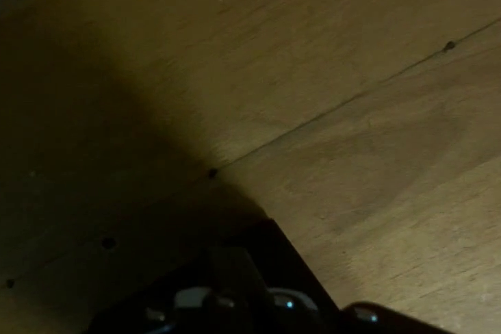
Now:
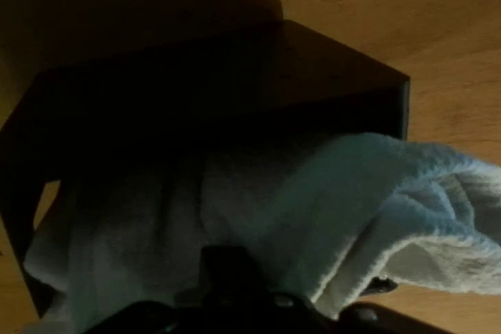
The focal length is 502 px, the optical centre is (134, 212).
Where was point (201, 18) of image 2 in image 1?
[202, 240]
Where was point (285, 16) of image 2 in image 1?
[268, 215]
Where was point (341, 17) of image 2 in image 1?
[316, 199]
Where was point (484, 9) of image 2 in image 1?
[438, 149]
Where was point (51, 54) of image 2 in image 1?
[95, 304]
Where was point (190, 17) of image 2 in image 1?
[192, 243]
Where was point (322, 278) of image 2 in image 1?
out of view
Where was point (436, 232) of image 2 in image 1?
out of view
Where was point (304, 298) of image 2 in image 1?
on the gripper
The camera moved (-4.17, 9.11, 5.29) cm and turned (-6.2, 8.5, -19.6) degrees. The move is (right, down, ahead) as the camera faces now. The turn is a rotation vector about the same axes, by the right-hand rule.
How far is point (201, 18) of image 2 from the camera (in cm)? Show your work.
Match in image 1: (202, 240)
Lens distortion: small
Corrected for the turn = (202, 240) rotated by (6.2, -8.5, 19.6) degrees = (124, 195)
Disparity in y = 195 − 18 = 177 px
Pixels from centre = 195 − 212 = -17 px
Depth = (focal length × move down − pixels from centre × move ahead) ÷ disparity = (502 × 9.11 − (-17) × 5.29) ÷ 177 = (4573.22 − (-89.93)) ÷ 177 = 4663.15 ÷ 177 = 26.3 cm
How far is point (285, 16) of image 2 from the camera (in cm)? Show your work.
Match in image 1: (268, 215)
Lens distortion: small
Corrected for the turn = (268, 215) rotated by (6.2, -8.5, 19.6) degrees = (193, 193)
Disparity in y = 193 − 16 = 177 px
Pixels from centre = 193 − 212 = -19 px
Depth = (focal length × move down − pixels from centre × move ahead) ÷ disparity = (502 × 9.11 − (-19) × 5.29) ÷ 177 = (4573.22 − (-100.51)) ÷ 177 = 4673.73 ÷ 177 = 26.4 cm
